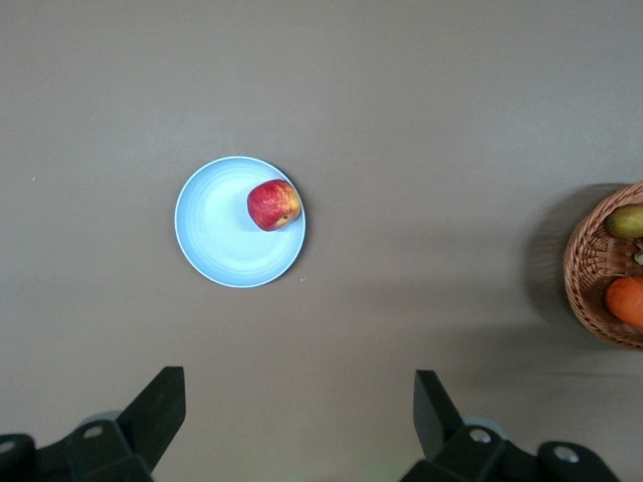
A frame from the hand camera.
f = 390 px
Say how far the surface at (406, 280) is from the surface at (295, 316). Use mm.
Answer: 185
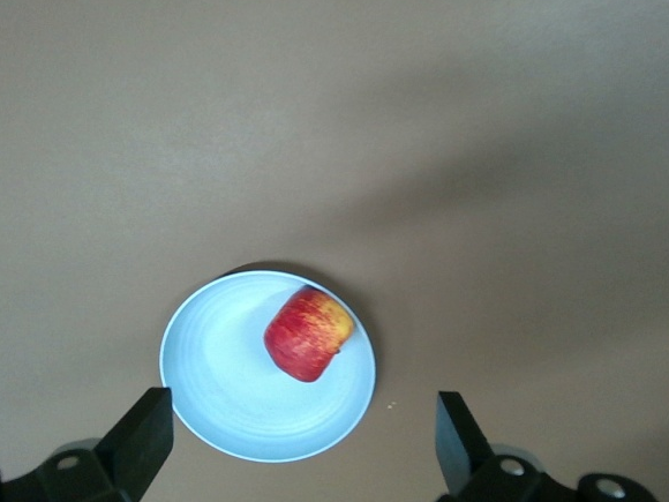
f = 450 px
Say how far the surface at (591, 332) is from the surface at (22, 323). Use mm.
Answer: 542
